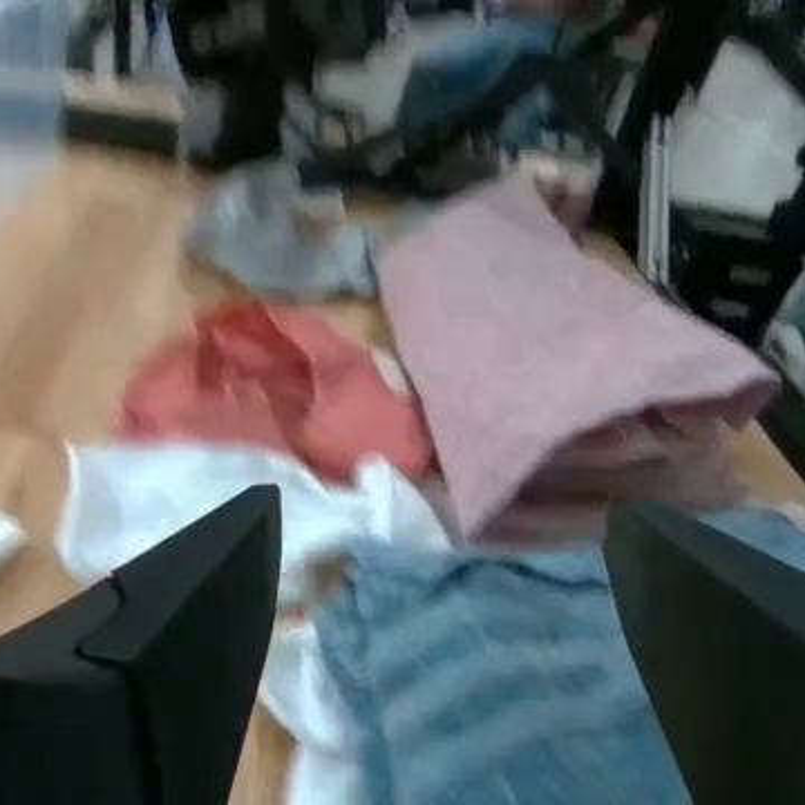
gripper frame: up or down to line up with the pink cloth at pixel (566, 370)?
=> Down
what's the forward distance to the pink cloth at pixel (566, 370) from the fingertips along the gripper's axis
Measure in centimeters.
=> 24.5 cm
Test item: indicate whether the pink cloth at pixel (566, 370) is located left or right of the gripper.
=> Right
